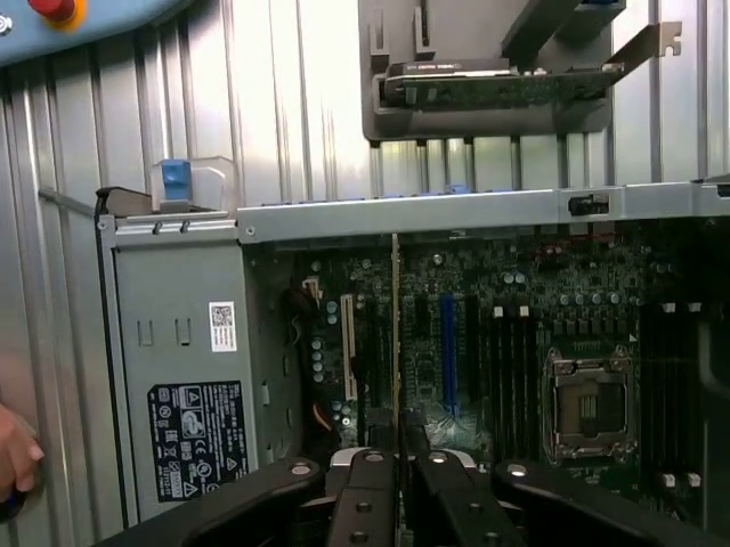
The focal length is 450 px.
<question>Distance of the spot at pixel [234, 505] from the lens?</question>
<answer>Roughly 8.3 centimeters.</answer>
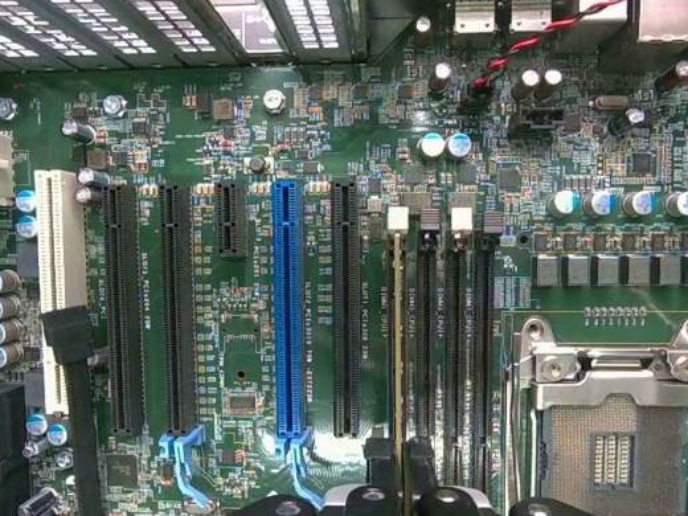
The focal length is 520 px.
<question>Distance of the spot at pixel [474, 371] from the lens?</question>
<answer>Roughly 18.4 centimeters.</answer>
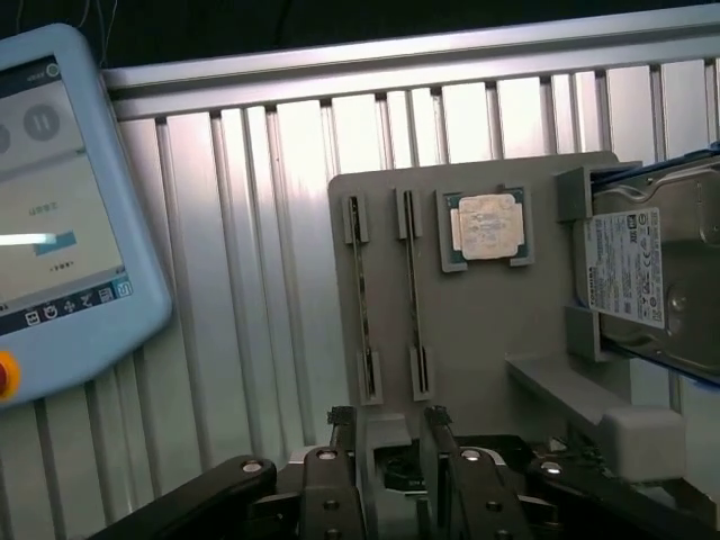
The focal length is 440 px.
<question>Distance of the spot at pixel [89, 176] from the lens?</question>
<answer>Roughly 28.4 centimeters.</answer>
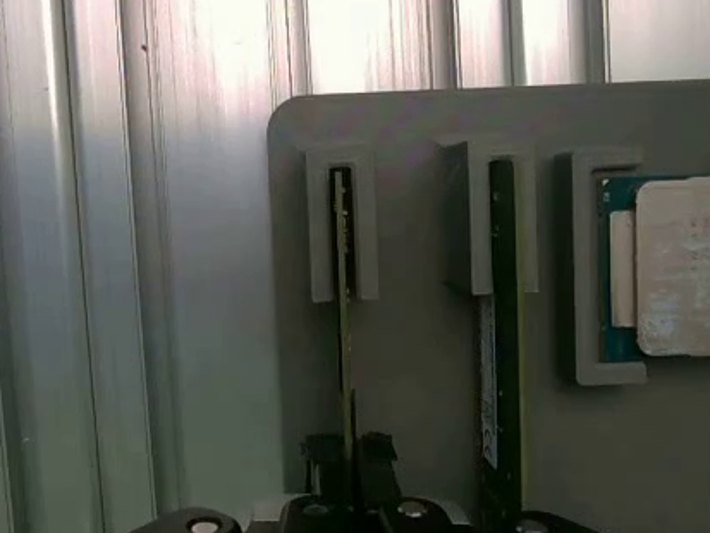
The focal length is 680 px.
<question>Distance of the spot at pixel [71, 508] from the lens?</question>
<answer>Roughly 18.1 centimeters.</answer>
